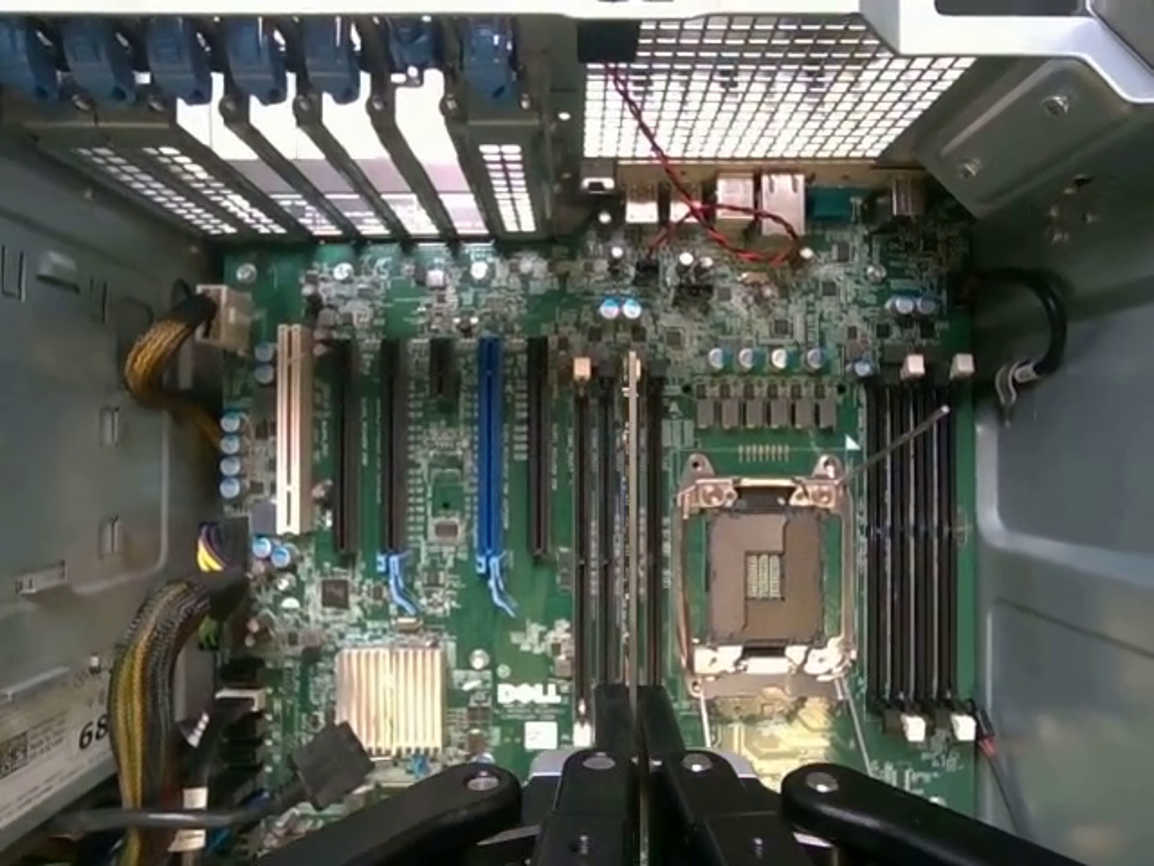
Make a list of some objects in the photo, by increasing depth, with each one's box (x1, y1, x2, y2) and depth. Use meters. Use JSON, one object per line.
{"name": "yellow black cable bundle", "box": [108, 572, 243, 866], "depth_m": 0.218}
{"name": "yellow black cable bundle", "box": [124, 294, 220, 444], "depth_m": 0.235}
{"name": "black cable connector", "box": [54, 723, 373, 834], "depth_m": 0.249}
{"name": "white PCI slot", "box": [276, 325, 314, 534], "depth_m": 0.288}
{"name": "green motherboard", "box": [222, 206, 975, 812], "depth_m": 0.294}
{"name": "black memory slot", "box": [380, 337, 409, 552], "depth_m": 0.294}
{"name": "blue expansion slot", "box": [476, 337, 514, 615], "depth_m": 0.294}
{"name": "black memory slot", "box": [330, 341, 361, 556], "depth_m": 0.295}
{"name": "black memory slot", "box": [911, 386, 936, 709], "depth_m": 0.297}
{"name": "black memory slot", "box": [527, 337, 552, 557], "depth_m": 0.297}
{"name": "black memory slot", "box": [936, 388, 959, 700], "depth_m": 0.297}
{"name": "black memory slot", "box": [885, 386, 911, 705], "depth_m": 0.297}
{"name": "black memory slot", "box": [866, 384, 891, 709], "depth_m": 0.298}
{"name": "black memory slot", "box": [572, 384, 591, 707], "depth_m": 0.299}
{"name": "black memory slot", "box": [644, 377, 665, 686], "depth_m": 0.301}
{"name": "black memory slot", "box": [595, 377, 618, 682], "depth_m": 0.301}

